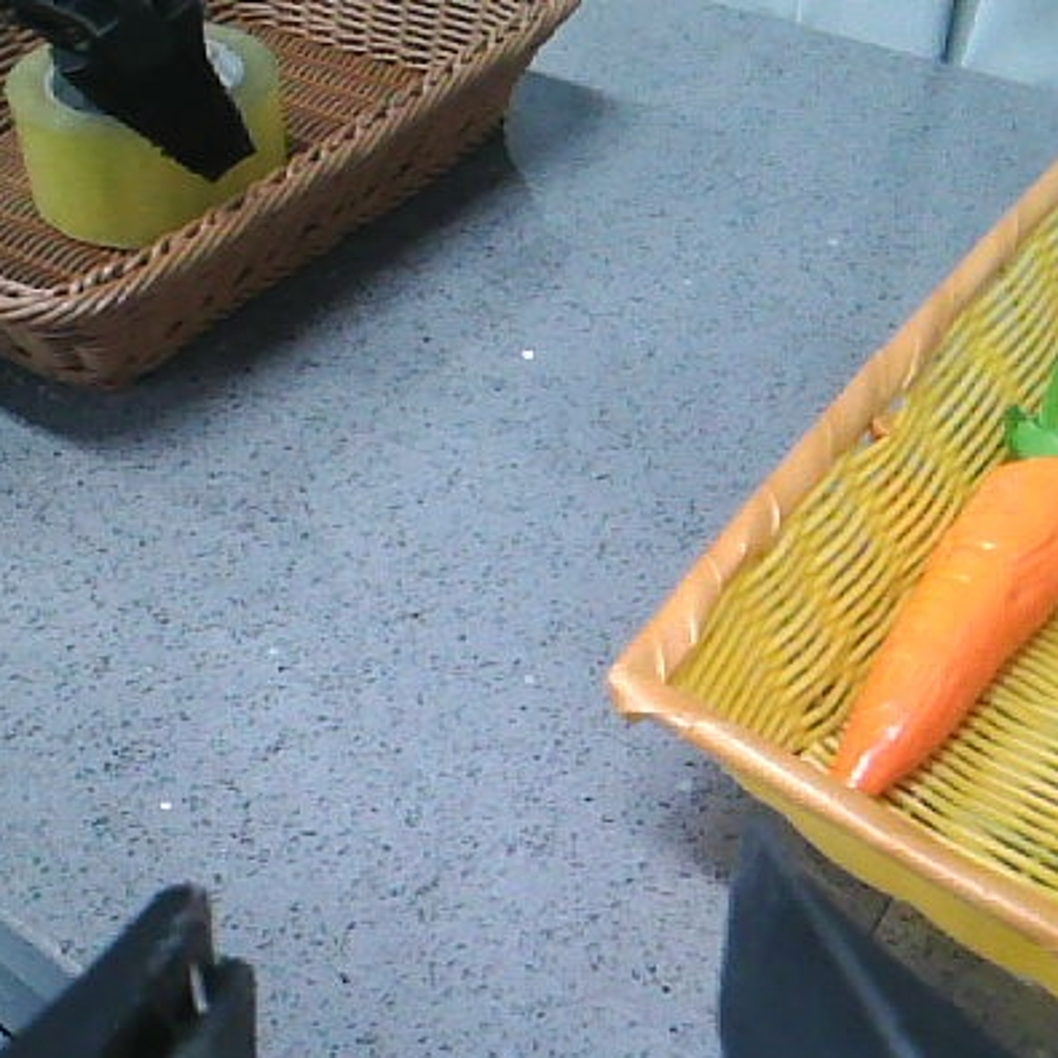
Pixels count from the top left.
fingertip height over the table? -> 0.198 m.
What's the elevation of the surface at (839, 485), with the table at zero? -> 0.054 m.
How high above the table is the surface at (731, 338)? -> 0.000 m.
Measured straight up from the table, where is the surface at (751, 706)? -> 0.037 m.
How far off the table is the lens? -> 0.305 m.
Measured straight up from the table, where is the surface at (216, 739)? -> 0.000 m.
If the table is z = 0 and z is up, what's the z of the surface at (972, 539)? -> 0.040 m.
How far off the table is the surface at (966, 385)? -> 0.043 m.
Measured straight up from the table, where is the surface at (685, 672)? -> 0.061 m.
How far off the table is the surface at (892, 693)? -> 0.031 m.
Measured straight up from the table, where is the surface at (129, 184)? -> 0.046 m.
